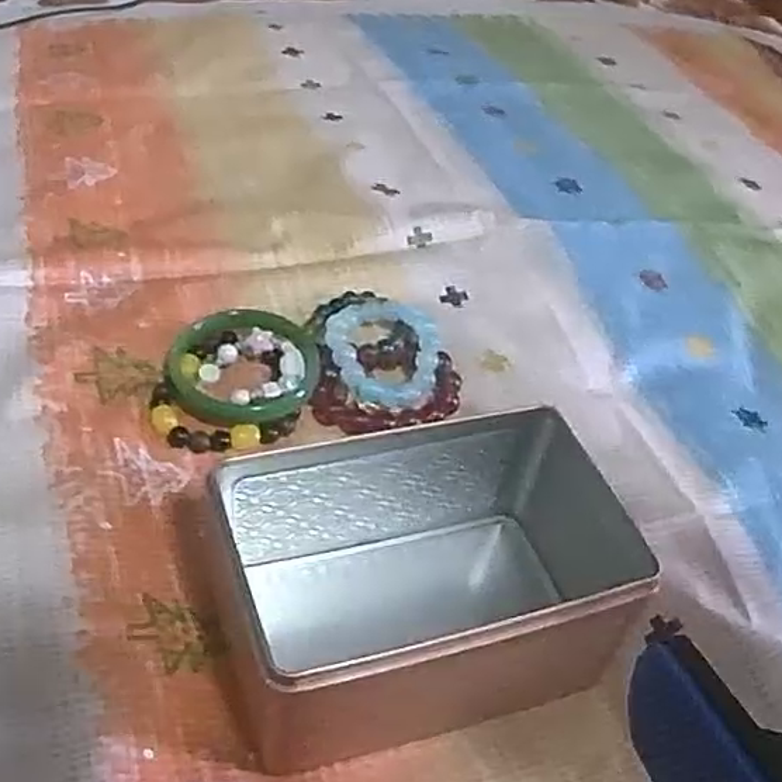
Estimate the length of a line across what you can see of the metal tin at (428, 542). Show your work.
Actual span: about 11.1 cm
Edge pixels: (404, 431), (468, 723)
Span in the image = sqrt((468 - 404)^2 + (723 - 431)^2) = 299 px
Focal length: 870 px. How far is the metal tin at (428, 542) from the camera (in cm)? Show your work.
Depth = focal length * actual span / span in the image = 870 * 11.1 / 299 = 32.3 cm
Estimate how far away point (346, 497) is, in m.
0.332
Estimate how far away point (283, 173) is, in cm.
56.3
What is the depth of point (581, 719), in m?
0.300
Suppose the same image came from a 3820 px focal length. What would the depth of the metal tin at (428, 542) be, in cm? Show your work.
Depth = focal length * actual span / span in the image = 3820 * 11.1 / 299 = 141.8 cm
